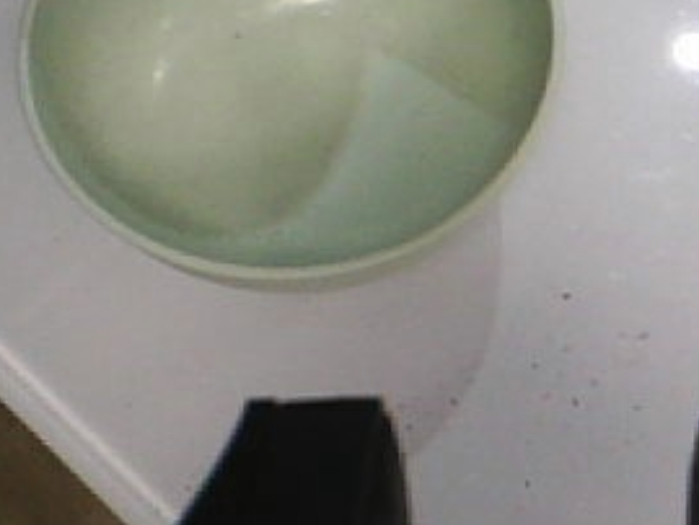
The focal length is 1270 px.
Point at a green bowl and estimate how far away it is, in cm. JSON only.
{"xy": [293, 29], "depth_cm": 37.2}
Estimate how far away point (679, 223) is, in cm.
36.7
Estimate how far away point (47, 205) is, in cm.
35.9
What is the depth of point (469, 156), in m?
0.349
